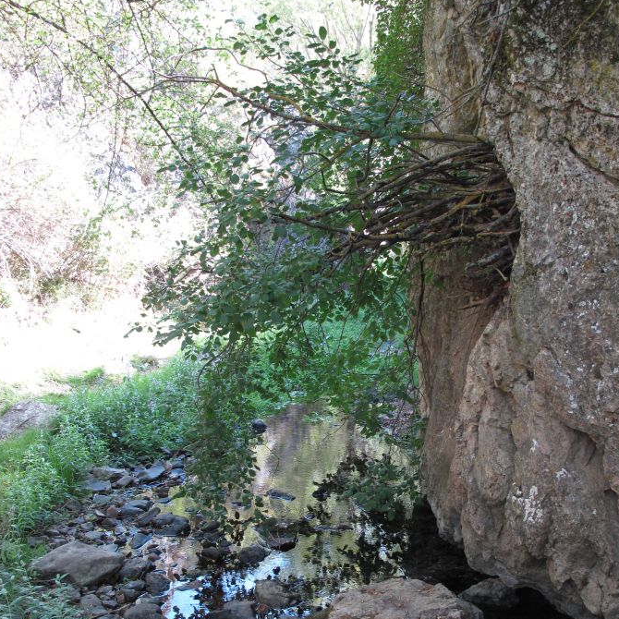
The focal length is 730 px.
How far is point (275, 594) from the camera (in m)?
5.49
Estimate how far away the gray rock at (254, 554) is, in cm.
620.7
